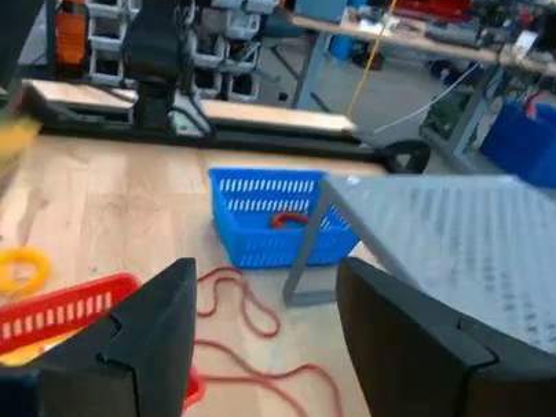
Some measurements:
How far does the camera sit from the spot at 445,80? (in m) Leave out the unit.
4.342
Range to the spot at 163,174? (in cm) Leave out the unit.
54.9
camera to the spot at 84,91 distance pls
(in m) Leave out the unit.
0.674
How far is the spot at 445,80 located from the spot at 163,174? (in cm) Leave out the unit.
430.8
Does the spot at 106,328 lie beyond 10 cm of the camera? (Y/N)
N
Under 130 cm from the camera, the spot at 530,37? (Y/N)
N
